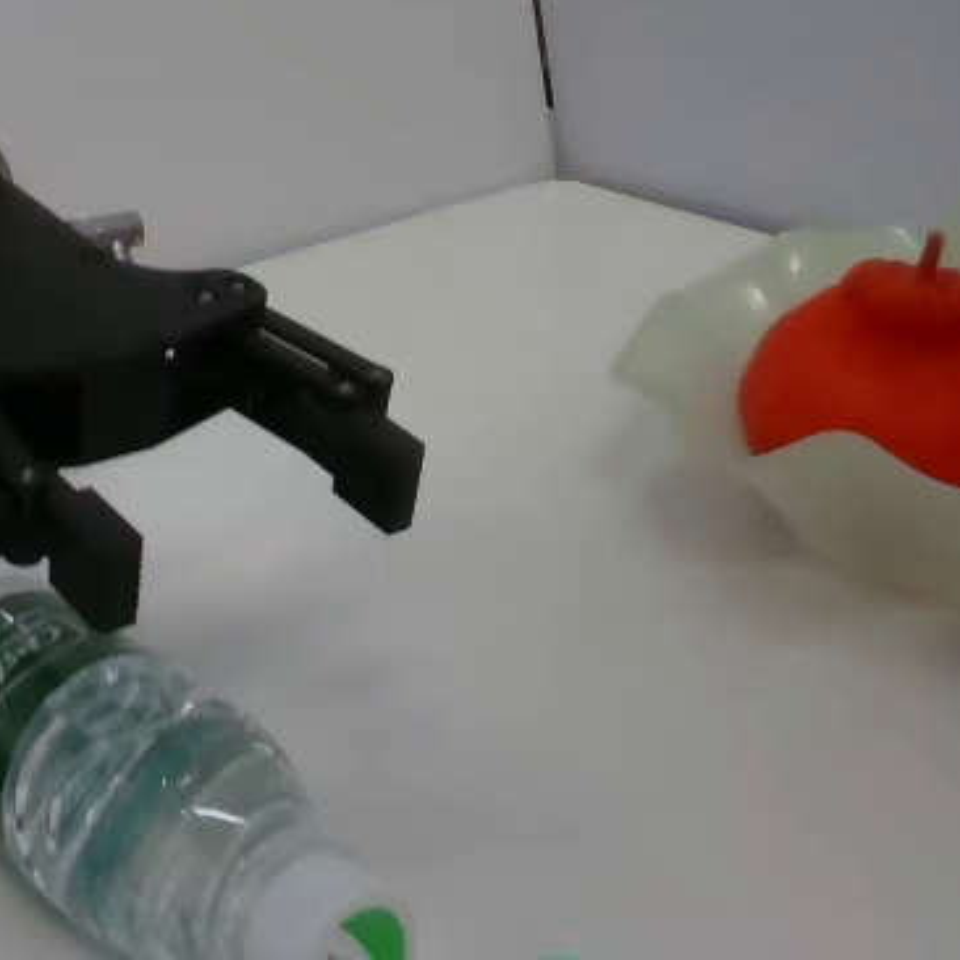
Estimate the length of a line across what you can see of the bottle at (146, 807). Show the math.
True size: about 6.2 cm
Edge pixels: (48, 906), (239, 715)
Apparent size = sqrt((239 - 48)^2 + (906 - 715)^2) = 270 px
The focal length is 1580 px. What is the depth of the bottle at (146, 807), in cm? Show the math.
Depth = focal length * true size / apparent size = 1580 * 6.2 / 270 = 36.3 cm
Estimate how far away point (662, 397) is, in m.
0.503
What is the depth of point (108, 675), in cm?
37.9
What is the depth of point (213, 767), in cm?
34.6
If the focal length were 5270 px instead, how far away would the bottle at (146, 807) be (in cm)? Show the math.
Depth = focal length * true size / apparent size = 5270 * 6.2 / 270 = 121.0 cm
